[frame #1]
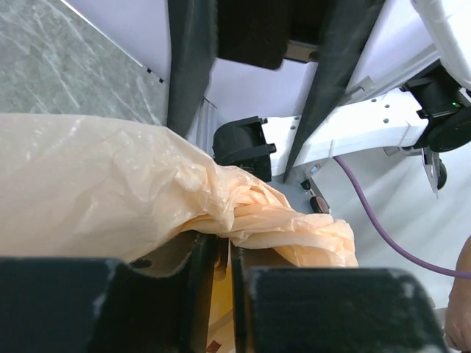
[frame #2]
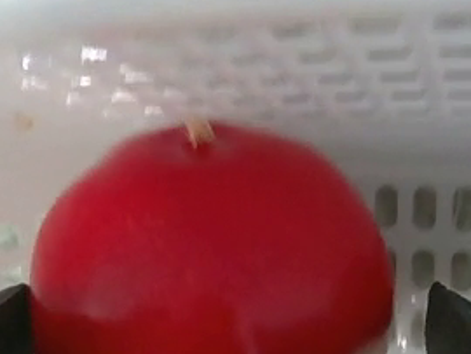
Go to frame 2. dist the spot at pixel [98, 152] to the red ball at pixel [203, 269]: 62 millimeters.
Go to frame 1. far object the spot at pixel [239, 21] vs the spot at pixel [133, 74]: The spot at pixel [133, 74].
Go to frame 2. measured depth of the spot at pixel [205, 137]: 131 millimeters.
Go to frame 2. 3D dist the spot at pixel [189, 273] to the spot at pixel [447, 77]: 53 millimeters.
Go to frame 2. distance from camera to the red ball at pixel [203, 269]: 117 millimeters.
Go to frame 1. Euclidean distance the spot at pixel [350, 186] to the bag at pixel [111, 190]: 1014 millimeters.
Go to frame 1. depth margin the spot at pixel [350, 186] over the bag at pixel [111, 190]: 907 millimeters.
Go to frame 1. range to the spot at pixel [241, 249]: 94 millimeters.
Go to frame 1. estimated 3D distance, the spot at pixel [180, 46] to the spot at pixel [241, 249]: 86 millimeters.
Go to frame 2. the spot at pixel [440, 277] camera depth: 169 millimeters.
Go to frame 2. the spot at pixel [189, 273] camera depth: 117 millimeters.
